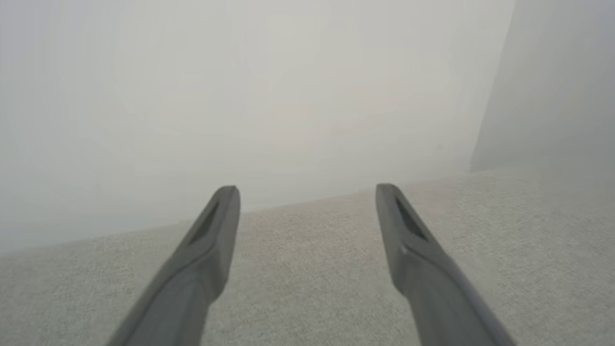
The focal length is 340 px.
**Question:** Of the spot at (273, 132) and the plain white wall at (181, 50), which is a longer way from the camera?
**Answer:** The spot at (273, 132) is the farther one.

**Question:** Tell me the distance from the viewpoint to the spot at (532, 179).
**Answer:** Maybe 39.8 cm.

**Question:** ok so the spot at (181, 3) and the spot at (75, 232), which one is further away from the camera in this shot
**Answer:** The spot at (75, 232), it's more distant.

**Question:** distance the spot at (532, 179) and the plain white wall at (181, 50)
**Answer:** It comes to 44.7 cm.

**Question:** Which has the larger depth value, the spot at (53, 64) or the spot at (478, 73)?
**Answer:** I think the spot at (478, 73).

